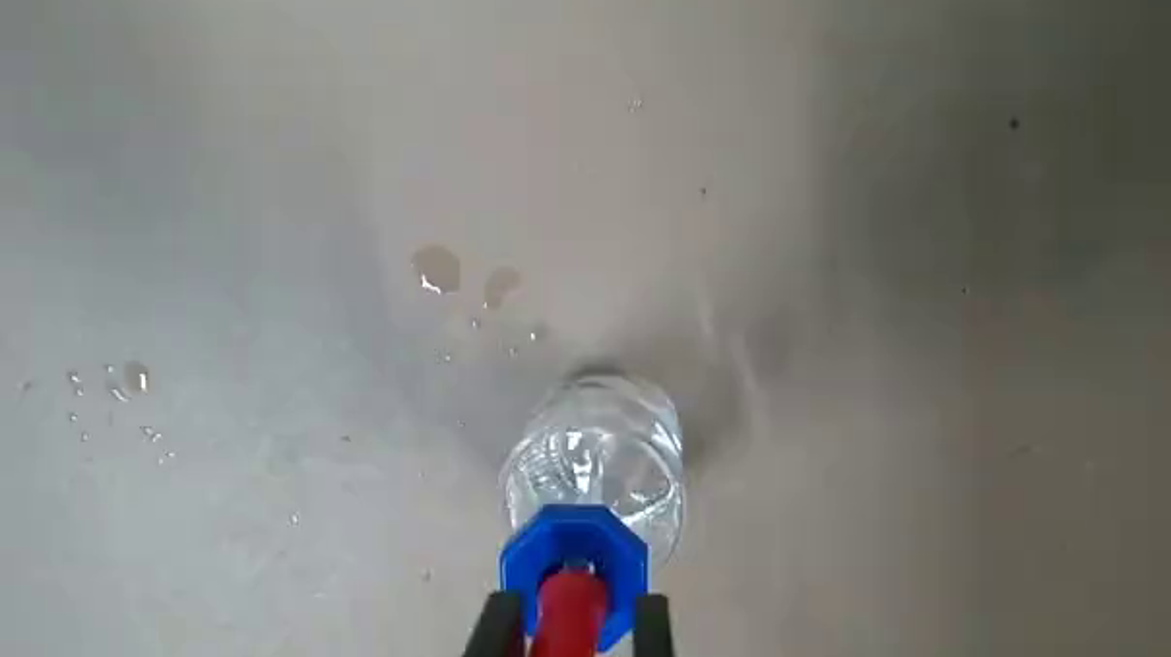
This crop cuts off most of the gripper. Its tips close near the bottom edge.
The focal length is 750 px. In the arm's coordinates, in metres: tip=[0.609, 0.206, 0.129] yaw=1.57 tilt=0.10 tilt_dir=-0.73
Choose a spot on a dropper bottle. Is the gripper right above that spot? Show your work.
Dropper bottle: pixel (590, 462)
Where the gripper would land: (581, 630)
Offset right in the picture ≈ -0.004 m
Offset up in the picture ≈ 0.019 m
Picture right, in the arm's axes = (cos(yaw), sin(yaw)) = (cos(1.57), sin(1.57)) = (0.001, 1.000)
Picture up, in the arm's axes = (-sin(yaw), cos(yaw)) = (-1.000, 0.001)
Move = offset right × picture right + offset up × picture up = -0.004 × (0.001, 1.000) + 0.019 × (-1.000, 0.001) = (-0.019, -0.004) m
Goal = tip + move = (0.609, 0.206) + (-0.019, -0.004) = (0.590, 0.202) m
Length of the move = √((-0.019)² + (-0.004)²) = 0.019 m
Lined up (within 0.02 m)? 0.019 < 0.02, so yes
